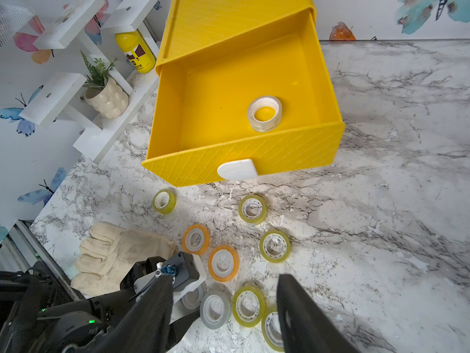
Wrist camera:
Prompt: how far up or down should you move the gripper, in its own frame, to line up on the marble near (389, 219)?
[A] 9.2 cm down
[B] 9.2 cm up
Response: A

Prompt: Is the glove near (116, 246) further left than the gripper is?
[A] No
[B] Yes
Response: B

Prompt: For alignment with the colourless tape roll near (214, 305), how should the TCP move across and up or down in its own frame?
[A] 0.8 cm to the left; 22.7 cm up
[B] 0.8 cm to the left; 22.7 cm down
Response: B

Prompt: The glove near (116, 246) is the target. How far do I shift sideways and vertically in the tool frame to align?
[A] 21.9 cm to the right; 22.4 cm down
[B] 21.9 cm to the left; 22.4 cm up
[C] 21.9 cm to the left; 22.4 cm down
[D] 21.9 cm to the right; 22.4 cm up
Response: C

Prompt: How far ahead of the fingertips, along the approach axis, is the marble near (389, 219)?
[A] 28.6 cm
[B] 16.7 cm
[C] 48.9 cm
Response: B

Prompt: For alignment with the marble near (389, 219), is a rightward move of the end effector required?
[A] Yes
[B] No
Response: A

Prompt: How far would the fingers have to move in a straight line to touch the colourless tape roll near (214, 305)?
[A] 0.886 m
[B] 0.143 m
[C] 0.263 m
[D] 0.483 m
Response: C

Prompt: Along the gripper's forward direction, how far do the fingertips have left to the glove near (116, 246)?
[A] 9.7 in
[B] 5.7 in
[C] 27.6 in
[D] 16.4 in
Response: A

